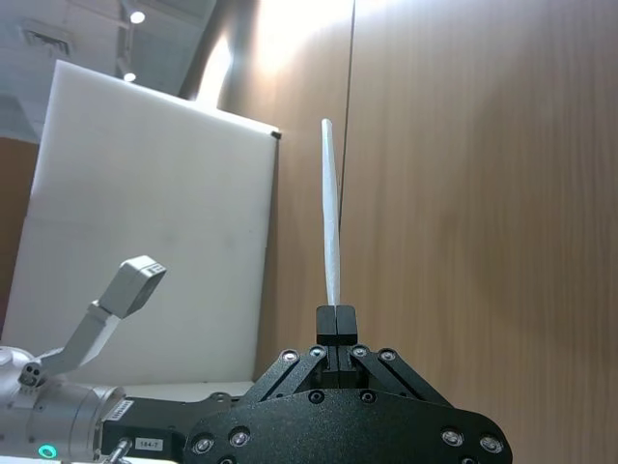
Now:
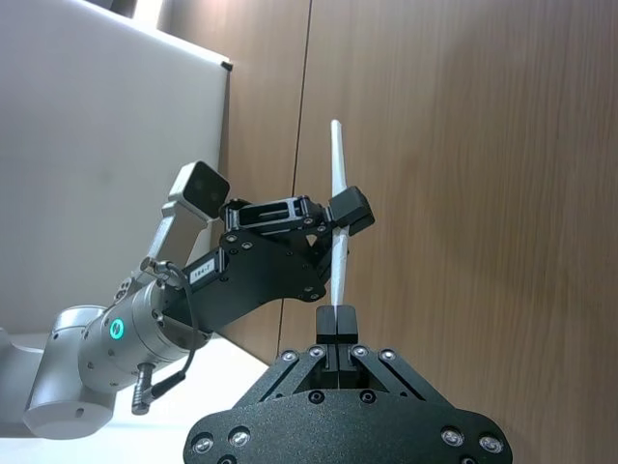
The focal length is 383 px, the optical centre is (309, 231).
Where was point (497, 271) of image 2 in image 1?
[545, 327]
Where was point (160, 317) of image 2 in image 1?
moved
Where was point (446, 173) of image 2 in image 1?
[484, 227]
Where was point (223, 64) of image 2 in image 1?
[273, 133]
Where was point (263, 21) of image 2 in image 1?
[307, 95]
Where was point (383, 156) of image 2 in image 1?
[422, 212]
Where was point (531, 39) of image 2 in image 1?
[557, 96]
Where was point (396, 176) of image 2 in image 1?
[435, 232]
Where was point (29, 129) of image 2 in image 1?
[106, 200]
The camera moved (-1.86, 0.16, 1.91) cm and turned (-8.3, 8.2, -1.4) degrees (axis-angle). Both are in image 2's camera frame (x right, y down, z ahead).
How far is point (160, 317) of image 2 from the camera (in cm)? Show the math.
Match in image 1: it moved, so can't triangulate
Depth by eye ~ 24.7 cm
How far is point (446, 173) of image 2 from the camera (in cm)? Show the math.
Match in image 1: (484, 227)
Lens distortion: small
With the camera's turn undone = (484, 227) rotated by (8.3, -8.2, 1.4) degrees = (424, 176)
Parallax in x = 424 - 446 = -22 px
Pixels from centre = 424 - 309 = 115 px
Depth = (focal length * move right - pixels from centre * move ahead) / parallax = (383 * (-1.86) - 115 * 1.91) / (-22) = (-712.38 - 219.65) / (-22) = -932.03 / (-22) = 42.4 cm
